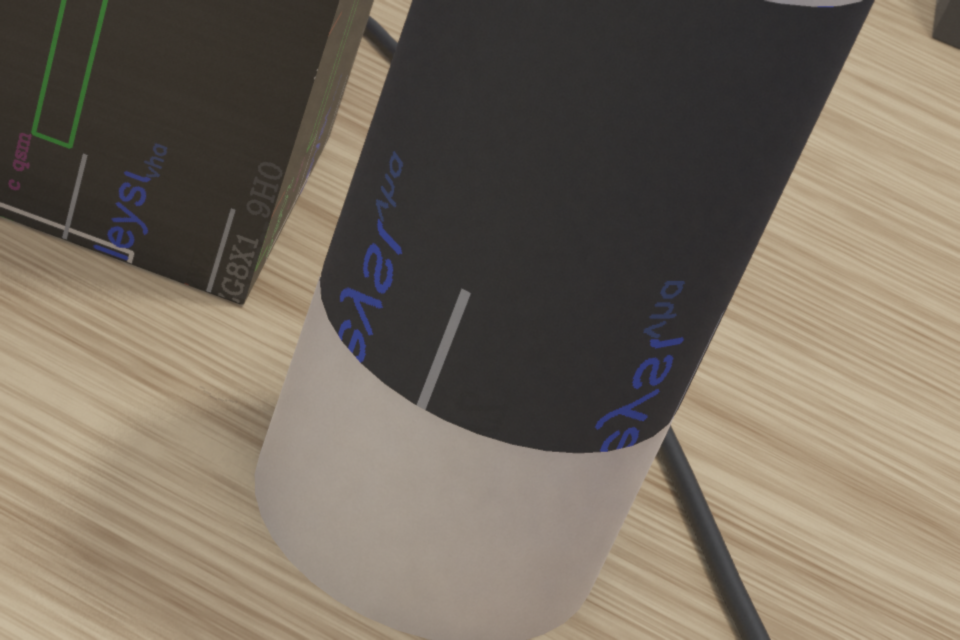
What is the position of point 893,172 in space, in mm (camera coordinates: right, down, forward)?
(107, -38, 501)

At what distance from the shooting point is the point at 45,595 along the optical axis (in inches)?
11.07

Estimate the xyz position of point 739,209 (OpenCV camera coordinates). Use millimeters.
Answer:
(36, -15, 265)

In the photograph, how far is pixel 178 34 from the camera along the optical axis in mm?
330

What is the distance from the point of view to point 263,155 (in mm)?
339

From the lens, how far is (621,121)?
0.820 ft

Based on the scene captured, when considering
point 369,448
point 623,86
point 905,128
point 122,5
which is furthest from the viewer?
point 905,128

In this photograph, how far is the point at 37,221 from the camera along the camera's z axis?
353 millimetres

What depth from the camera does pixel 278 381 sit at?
1.121ft

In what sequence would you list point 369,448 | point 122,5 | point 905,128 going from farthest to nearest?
point 905,128
point 122,5
point 369,448

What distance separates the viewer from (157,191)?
1.136 feet

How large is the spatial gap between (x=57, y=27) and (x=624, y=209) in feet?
0.408

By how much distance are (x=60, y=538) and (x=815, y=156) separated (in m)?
0.262

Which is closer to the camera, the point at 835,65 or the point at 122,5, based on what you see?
the point at 835,65

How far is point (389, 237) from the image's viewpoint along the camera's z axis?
274mm

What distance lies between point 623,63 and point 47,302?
135 millimetres

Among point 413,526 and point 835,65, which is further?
point 413,526

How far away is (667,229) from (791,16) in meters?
0.034

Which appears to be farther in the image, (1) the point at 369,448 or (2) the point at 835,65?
(1) the point at 369,448

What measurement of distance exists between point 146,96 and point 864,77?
0.271 meters

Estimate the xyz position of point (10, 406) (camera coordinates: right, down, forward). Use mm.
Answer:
(-76, 14, 313)

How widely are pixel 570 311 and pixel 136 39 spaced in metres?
0.108

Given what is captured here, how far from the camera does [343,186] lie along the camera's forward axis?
15.91 inches
